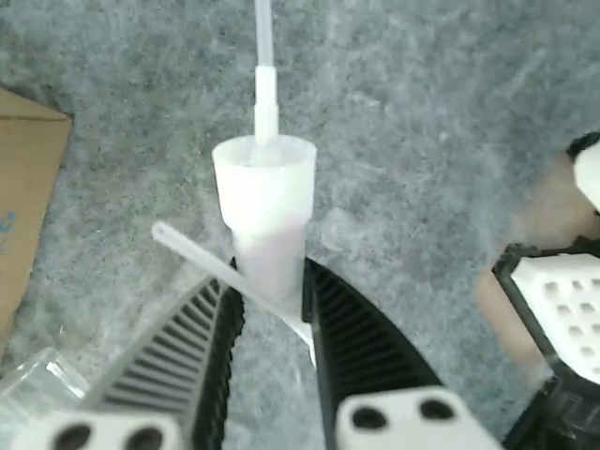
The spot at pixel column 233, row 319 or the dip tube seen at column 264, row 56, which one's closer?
The spot at pixel column 233, row 319
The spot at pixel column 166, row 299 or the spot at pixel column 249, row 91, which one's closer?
The spot at pixel column 249, row 91
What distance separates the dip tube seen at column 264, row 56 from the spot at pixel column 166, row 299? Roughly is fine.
103 millimetres
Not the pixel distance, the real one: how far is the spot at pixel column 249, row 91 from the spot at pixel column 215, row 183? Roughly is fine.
36 millimetres
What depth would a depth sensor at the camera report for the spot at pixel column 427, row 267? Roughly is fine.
167 millimetres
